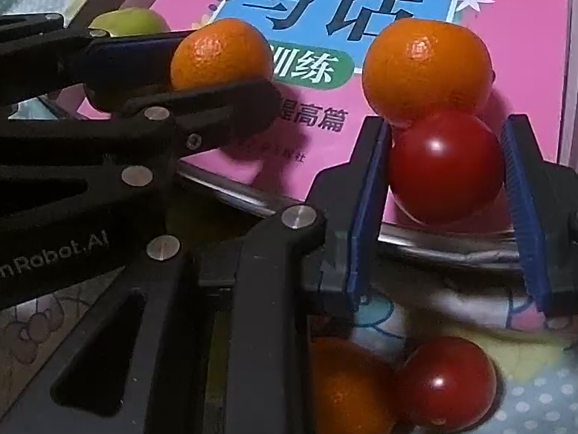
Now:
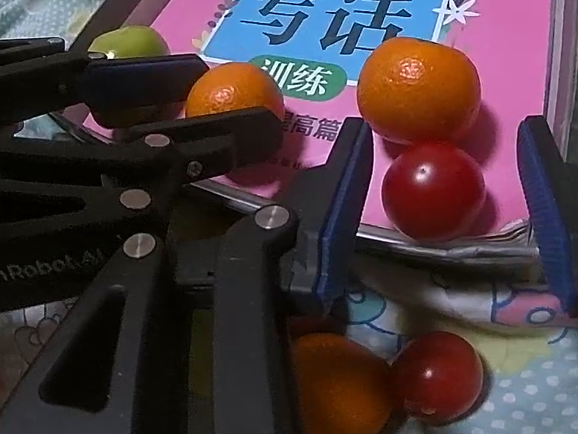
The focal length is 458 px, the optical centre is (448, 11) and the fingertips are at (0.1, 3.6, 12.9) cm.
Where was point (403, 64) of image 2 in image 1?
[411, 45]
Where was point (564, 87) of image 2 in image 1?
out of view
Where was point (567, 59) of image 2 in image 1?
out of view
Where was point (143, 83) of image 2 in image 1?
[143, 62]
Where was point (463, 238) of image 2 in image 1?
[476, 238]
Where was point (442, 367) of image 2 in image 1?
[453, 374]
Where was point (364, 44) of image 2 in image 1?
[372, 30]
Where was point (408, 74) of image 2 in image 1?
[416, 55]
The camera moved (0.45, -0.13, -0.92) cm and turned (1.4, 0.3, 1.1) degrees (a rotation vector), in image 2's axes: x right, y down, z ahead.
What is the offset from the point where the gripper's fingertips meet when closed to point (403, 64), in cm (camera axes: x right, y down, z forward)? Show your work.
Same point in image 1: (411, 45)
Lens distortion: too large to triangulate
Estimated depth ≈ 14.2 cm
Right of the camera = (x - centre x) * depth / focal length = (403 - 448) * 14.2 / 458 = -1.4 cm
Down from the camera = (y - centre y) * depth / focal length = (64 - 11) * 14.2 / 458 = 1.6 cm
From the fingertips = (right, down, depth) - fingertips = (-1.4, 1.6, 14.2) - (0.1, 3.6, 12.9) = (-1.5, -2.0, 1.3) cm
Between the fingers? no
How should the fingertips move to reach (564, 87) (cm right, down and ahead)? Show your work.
Same point in image 1: out of view, so can't triangulate
Estimated depth ≈ 14.1 cm
Right of the camera = (x - centre x) * depth / focal length = (564 - 448) * 14.1 / 458 = 3.6 cm
Down from the camera = (y - centre y) * depth / focal length = (87 - 11) * 14.1 / 458 = 2.3 cm
From the fingertips = (right, down, depth) - fingertips = (3.6, 2.3, 14.1) - (0.1, 3.6, 12.9) = (3.5, -1.3, 1.2) cm
Between the fingers? maybe
